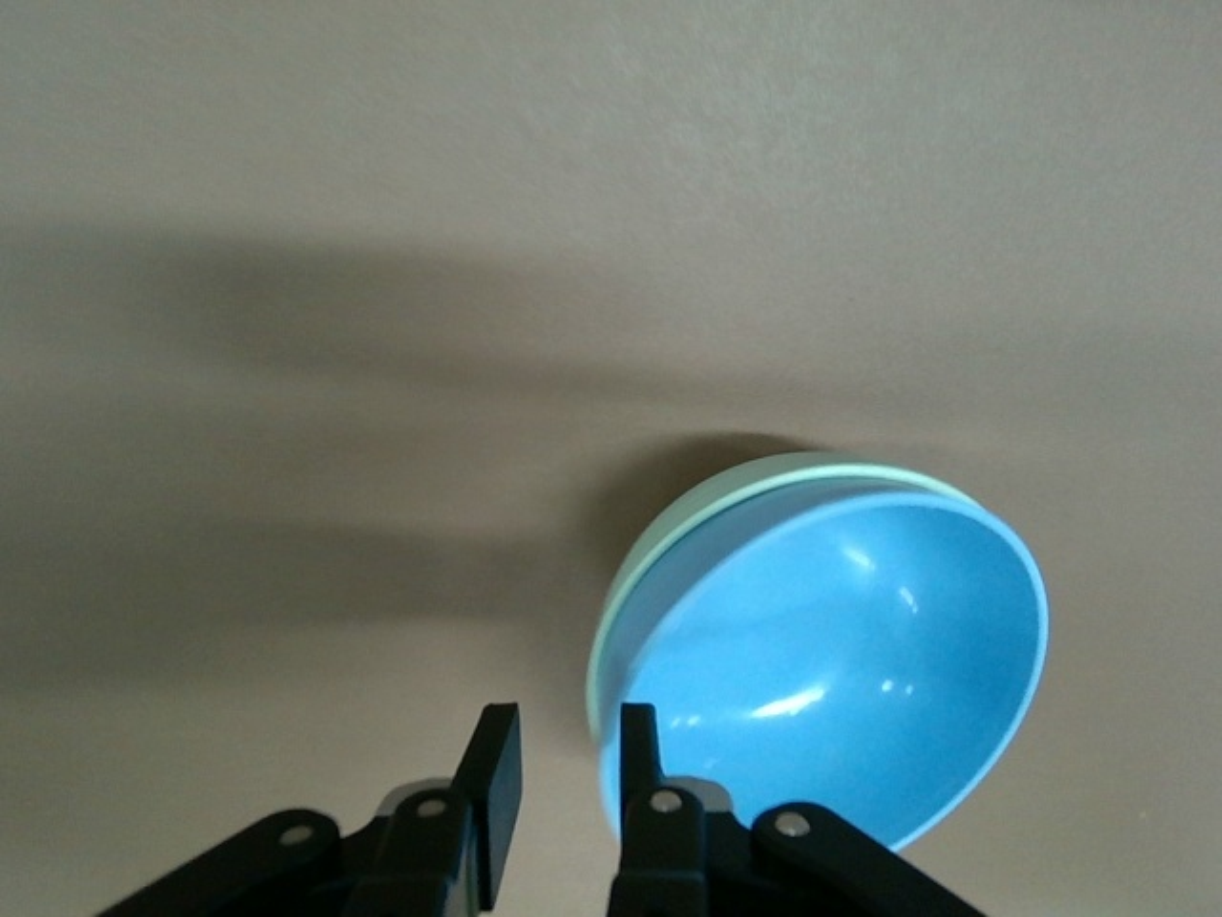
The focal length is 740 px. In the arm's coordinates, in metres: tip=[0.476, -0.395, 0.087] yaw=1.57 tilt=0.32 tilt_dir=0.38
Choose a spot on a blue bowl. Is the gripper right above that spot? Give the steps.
Blue bowl: at (829, 625)
Where the gripper would land: (551, 548)
Offset right in the image ≈ 0.092 m
Offset up in the image ≈ -0.026 m
Image right, in the arm's axes = (cos(yaw), sin(yaw)) = (cos(1.57), sin(1.57)) = (0.001, 1.000)
Image up, in the arm's axes = (-sin(yaw), cos(yaw)) = (-1.000, 0.001)
Move = offset right · image right + offset up · image up = 0.092 · (0.001, 1.000) + (-0.026) · (-1.000, 0.001) = (0.026, 0.092) m
Goal = tip + move = (0.476, -0.395) + (0.026, 0.092) = (0.502, -0.303) m
Distance to move = √(0.026² + 0.092²) = 0.096 m
Lined up (within 0.02 m)? 0.096 ≥ 0.02, so no
